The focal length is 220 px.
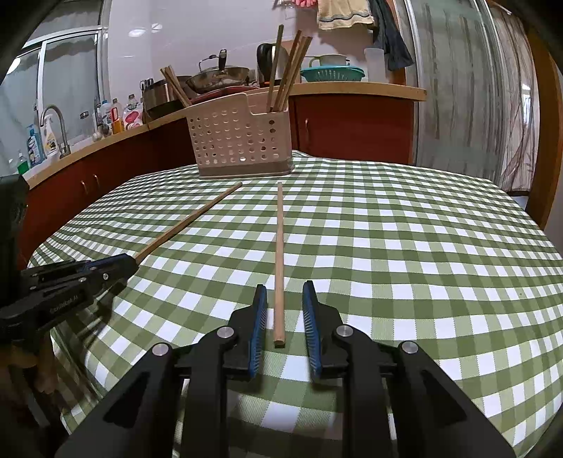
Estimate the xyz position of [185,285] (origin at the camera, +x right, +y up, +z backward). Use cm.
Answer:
(-7.7, -3.8, -15.5)

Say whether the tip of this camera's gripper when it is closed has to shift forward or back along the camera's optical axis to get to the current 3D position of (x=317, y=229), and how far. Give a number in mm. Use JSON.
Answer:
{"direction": "forward", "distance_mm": 74}

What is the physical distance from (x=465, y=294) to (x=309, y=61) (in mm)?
1088

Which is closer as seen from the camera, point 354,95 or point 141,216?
point 141,216

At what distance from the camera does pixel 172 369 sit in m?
0.060

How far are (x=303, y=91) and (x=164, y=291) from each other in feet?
2.116

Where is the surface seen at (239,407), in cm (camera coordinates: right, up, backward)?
(-2.1, -8.1, -7.8)

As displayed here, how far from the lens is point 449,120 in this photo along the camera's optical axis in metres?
0.965

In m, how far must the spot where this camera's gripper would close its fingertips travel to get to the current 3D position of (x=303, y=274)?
0.029

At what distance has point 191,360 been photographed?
68 mm

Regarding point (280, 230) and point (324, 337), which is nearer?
point (324, 337)

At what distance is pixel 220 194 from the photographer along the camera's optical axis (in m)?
0.306

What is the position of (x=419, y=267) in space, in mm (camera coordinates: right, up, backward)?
(106, -24, -143)

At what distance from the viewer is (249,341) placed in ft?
0.253

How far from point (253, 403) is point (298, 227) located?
0.159 m

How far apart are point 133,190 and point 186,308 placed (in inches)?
18.14

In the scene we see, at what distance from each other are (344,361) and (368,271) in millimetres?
93

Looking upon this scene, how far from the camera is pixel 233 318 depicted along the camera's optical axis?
0.299 feet

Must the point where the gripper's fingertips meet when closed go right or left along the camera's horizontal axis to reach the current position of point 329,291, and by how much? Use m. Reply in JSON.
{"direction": "right", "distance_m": 0.029}

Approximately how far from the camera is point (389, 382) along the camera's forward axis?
0.206ft

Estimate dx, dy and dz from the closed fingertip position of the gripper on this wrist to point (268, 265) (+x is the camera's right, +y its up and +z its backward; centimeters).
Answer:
(-1.2, 1.5, -3.7)

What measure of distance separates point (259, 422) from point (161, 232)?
0.230m

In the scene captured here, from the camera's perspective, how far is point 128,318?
0.126 meters

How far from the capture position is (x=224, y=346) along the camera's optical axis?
72 millimetres

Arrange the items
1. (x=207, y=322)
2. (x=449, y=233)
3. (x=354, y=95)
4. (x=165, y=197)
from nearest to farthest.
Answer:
1. (x=207, y=322)
2. (x=449, y=233)
3. (x=165, y=197)
4. (x=354, y=95)

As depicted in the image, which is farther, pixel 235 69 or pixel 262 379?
pixel 235 69

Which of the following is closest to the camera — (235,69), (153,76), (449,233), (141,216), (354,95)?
(449,233)
